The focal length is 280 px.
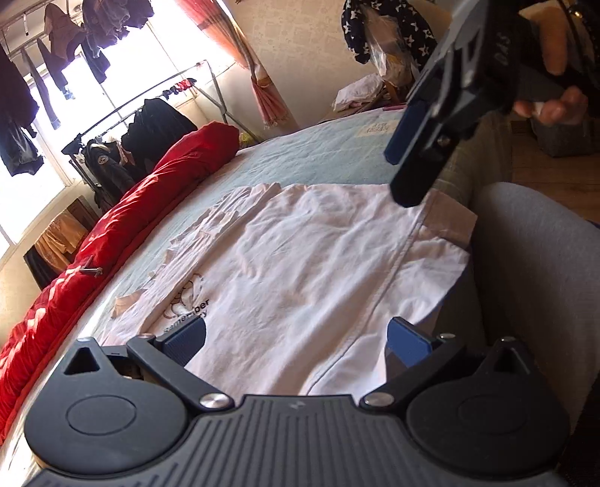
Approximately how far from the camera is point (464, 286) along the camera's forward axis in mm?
228

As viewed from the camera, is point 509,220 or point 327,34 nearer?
point 509,220

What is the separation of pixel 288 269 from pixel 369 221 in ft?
0.32

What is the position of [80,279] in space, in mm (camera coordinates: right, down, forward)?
(-678, 82, 684)

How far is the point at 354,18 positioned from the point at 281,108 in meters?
1.27

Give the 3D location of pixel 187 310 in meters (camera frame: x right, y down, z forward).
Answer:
(-0.135, 0.071, 0.324)

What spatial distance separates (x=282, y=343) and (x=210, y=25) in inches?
88.33

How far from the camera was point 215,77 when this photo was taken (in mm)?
2066

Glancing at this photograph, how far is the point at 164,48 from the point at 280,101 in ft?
5.56

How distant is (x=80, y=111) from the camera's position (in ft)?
5.70

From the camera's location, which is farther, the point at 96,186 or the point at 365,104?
the point at 96,186

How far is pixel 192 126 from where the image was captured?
1.71 meters

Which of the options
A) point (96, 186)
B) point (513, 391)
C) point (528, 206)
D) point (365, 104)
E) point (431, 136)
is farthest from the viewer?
point (96, 186)

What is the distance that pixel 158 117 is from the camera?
5.468 feet

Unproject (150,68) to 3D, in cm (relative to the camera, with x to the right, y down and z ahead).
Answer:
(-154.2, -195.2, 217.4)

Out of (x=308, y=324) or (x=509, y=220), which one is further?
(x=509, y=220)

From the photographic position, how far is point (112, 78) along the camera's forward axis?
1.90 metres

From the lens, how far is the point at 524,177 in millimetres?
912

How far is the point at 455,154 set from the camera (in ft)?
1.05

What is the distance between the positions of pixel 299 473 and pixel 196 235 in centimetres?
49.5

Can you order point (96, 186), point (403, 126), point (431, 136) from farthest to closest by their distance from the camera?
1. point (96, 186)
2. point (403, 126)
3. point (431, 136)

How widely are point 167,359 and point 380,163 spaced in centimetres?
37.3

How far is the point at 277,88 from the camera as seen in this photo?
1860 millimetres
